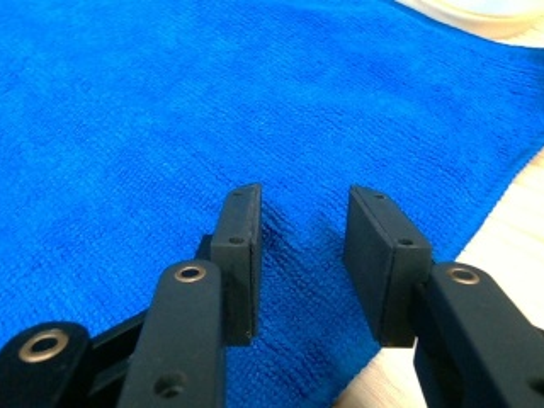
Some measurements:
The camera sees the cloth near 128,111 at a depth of 14 centimetres.
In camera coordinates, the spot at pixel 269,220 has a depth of 11 centimetres.
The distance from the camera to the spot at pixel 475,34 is 16 centimetres.
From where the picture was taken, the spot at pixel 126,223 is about 11 centimetres away.
